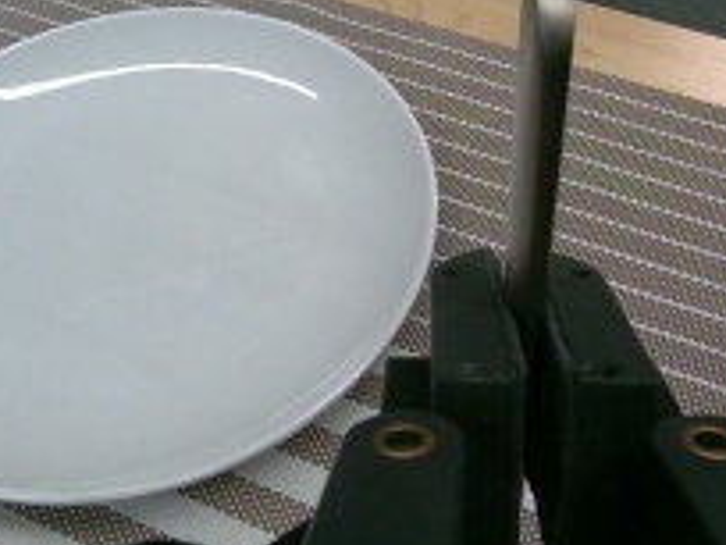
Of pixel <236, 48> and pixel <208, 489>, the camera is farther from pixel <236, 48>.
The direct distance between pixel <478, 539> and pixel <208, 489> works out to 162 mm.
Seen from the camera, pixel <368, 8> lies at a depth of 347 mm.
Seen from the camera, pixel <222, 532> lies at a depth of 222 mm.
distance from pixel <368, 8> to pixel <489, 62> is roughly 63 mm
Pixel <478, 539> has a depth from the camera of 80 mm.
The Euclidean distance from pixel <339, 543> to pixel <222, 532> measures 174 mm.
The range from the camera to pixel <339, 543> is 59 mm.
